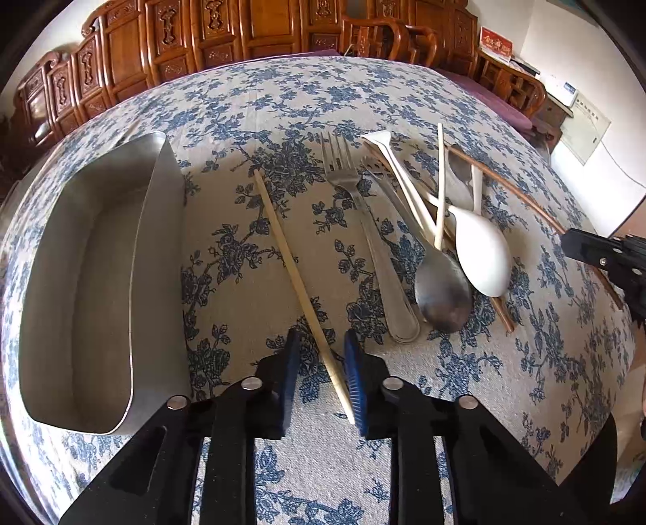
the point at [226, 261] depth from viewpoint: 5.9 in
the point at [399, 91] distance from lens: 12.4 in
the point at [178, 321] distance from viewpoint: 4.8 in
point-to-point distance the point at [178, 321]–the point at [399, 91]: 17.1 in
the point at [269, 107] range from camera: 10.1 in
